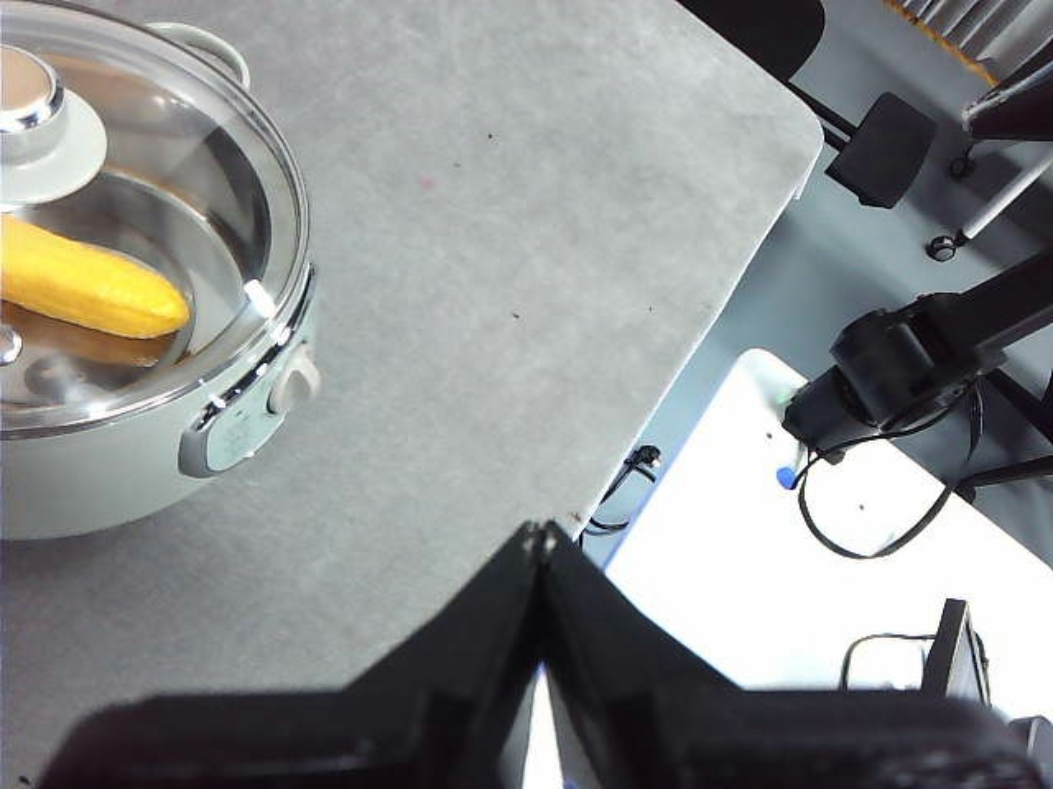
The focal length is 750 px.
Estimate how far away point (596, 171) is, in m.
0.687
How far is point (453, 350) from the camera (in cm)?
53.7
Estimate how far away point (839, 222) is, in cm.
219.7
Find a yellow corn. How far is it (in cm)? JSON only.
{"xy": [91, 285], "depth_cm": 34.5}
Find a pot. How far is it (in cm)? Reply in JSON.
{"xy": [148, 444], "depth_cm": 32.4}
